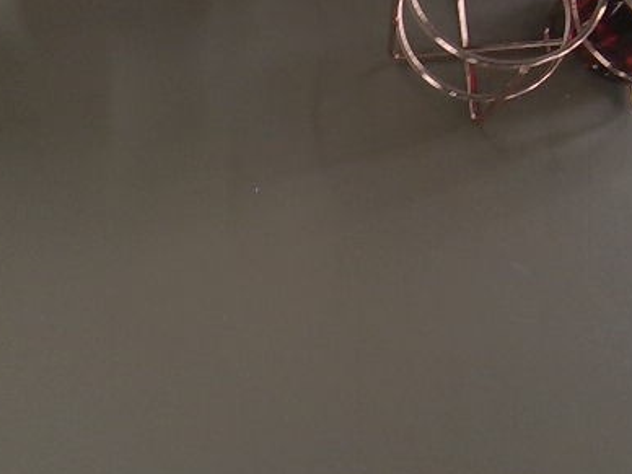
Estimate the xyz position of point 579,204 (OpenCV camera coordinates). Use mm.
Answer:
(149, -19, 428)

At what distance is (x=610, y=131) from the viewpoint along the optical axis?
0.43m

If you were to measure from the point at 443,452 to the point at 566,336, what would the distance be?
0.09m

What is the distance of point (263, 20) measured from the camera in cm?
45.1

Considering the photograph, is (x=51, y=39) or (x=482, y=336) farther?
(x=51, y=39)

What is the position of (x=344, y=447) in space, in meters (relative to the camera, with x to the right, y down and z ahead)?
(0.015, 0.113, 0.419)

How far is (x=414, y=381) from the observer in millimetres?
421

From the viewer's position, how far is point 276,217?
0.43 metres

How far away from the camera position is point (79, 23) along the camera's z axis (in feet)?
1.49

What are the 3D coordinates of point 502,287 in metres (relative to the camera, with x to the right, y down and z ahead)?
(0.104, 0.028, 0.425)

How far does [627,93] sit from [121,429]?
34.5 centimetres

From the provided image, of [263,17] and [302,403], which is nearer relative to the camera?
[302,403]

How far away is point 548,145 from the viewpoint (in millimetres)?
434

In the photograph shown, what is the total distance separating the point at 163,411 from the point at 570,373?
0.22m

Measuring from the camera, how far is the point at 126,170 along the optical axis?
0.44 m

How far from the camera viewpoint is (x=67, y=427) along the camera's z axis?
0.43 metres

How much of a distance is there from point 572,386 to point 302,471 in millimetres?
153

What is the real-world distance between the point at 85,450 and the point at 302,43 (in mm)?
263

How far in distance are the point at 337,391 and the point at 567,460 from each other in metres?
0.13

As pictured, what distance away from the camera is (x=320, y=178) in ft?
1.43

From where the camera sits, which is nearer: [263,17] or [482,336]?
[482,336]
